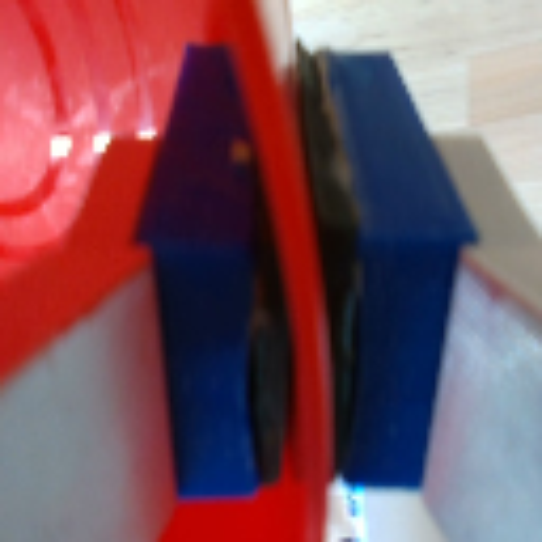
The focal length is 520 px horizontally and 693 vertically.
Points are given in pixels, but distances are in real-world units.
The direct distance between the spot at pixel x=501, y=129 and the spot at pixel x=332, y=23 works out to 4.6 inches.
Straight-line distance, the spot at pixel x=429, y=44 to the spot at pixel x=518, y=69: 2.1 inches.
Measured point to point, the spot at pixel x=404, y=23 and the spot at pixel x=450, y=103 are 1.9 inches apart.
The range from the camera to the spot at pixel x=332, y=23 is 12.3 inches.
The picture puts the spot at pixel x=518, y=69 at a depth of 12.3 inches.
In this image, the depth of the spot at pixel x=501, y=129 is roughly 13.0 inches.
